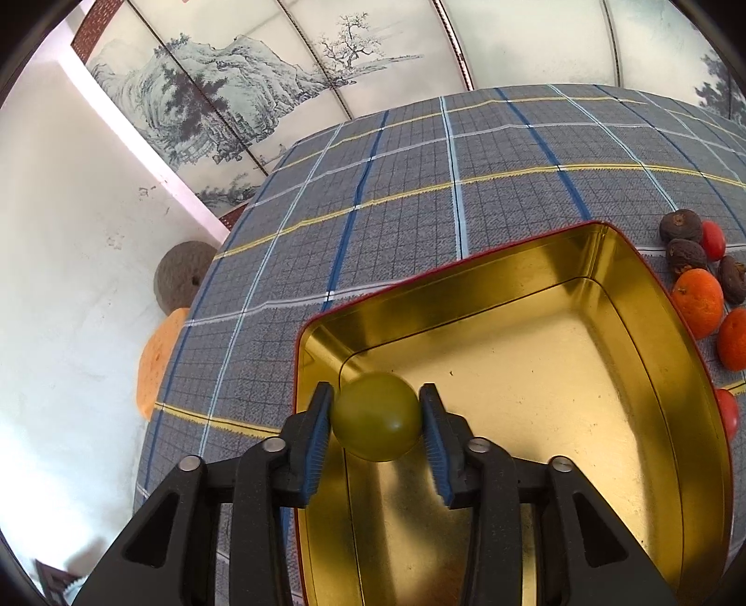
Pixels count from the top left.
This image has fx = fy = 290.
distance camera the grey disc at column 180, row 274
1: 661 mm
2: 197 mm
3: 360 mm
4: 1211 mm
4: 1211 mm
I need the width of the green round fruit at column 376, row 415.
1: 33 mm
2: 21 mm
1: 33 mm
